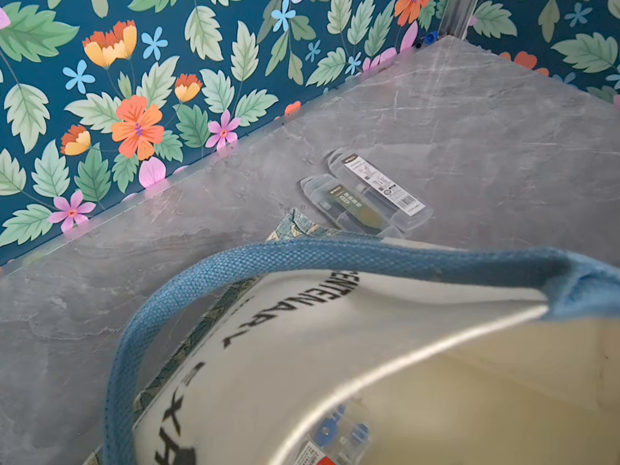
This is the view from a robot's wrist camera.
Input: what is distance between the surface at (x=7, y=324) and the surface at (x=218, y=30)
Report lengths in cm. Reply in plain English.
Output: The actual distance between the surface at (x=7, y=324) and the surface at (x=218, y=30) is close to 42 centimetres.
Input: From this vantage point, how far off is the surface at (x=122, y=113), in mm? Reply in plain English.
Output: From where the picture was taken, the surface at (x=122, y=113) is about 426 millimetres away.
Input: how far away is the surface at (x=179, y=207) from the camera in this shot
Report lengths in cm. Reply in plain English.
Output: Along the camera's viewing axis, the surface at (x=179, y=207) is 49 centimetres out.
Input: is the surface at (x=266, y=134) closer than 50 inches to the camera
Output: yes
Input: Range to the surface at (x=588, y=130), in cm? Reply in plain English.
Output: The surface at (x=588, y=130) sits 62 centimetres from the camera.
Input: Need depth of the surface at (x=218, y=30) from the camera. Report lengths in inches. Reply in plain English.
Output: From the lens, the surface at (x=218, y=30) is about 18 inches away.
